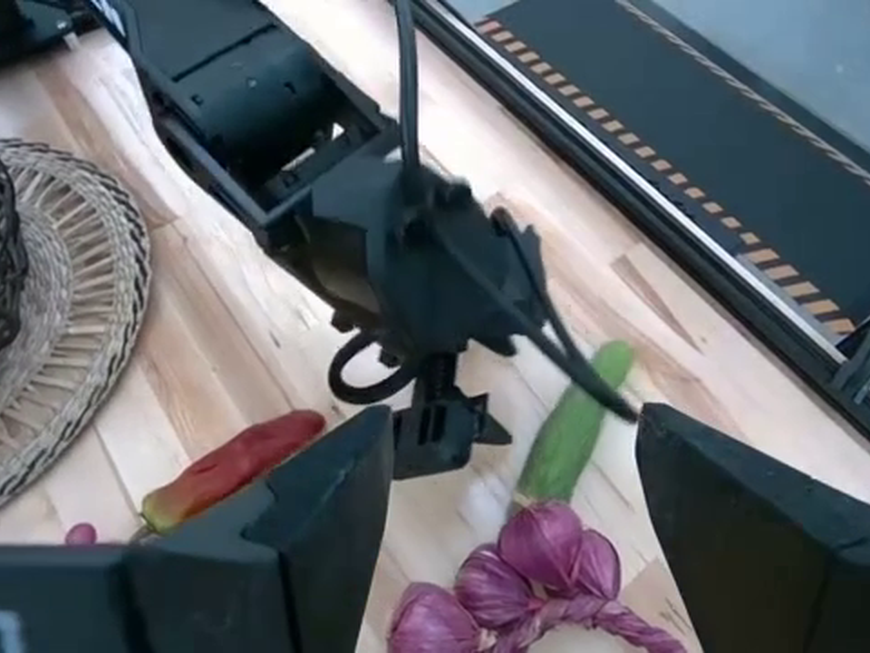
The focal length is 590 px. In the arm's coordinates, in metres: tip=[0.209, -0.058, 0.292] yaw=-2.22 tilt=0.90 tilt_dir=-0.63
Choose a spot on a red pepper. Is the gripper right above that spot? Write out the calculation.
Red pepper: pixel (276, 438)
Going straight down, the gripper lands at: (492, 606)
Gap right in the picture: about -0.143 m
Gap up in the picture: about 0.105 m
Picture right, in the arm's axes = (cos(yaw), sin(yaw)) = (cos(-2.22), sin(-2.22)) = (-0.605, -0.797)
Picture up, in the arm's axes = (-sin(yaw), cos(yaw)) = (0.797, -0.605)
Move = gap right * picture right + gap up * picture up = -0.143 * (-0.605, -0.797) + 0.105 * (0.797, -0.605) = (0.170, 0.050) m
Target = tip + move = (0.209, -0.058) + (0.170, 0.050) = (0.379, -0.008) m
Distance to move = sqrt(0.170^2 + 0.050^2) = 0.177 m
Lined up (within 0.02 m)? 0.177 >= 0.02, so no
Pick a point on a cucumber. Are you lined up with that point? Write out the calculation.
Cucumber: pixel (570, 432)
Going straight down, the gripper lands at: (492, 606)
Gap right in the picture: about 0.056 m
Gap up in the picture: about 0.112 m
Picture right, in the arm's axes = (cos(yaw), sin(yaw)) = (cos(-2.22), sin(-2.22)) = (-0.605, -0.797)
Picture up, in the arm's axes = (-sin(yaw), cos(yaw)) = (0.797, -0.605)
Move = gap right * picture right + gap up * picture up = 0.056 * (-0.605, -0.797) + 0.112 * (0.797, -0.605) = (0.055, -0.112) m
Target = tip + move = (0.209, -0.058) + (0.055, -0.112) = (0.264, -0.170) m
Distance to move = sqrt(0.055^2 + (-0.112)^2) = 0.125 m
Lined up (within 0.02 m)? 0.125 >= 0.02, so no
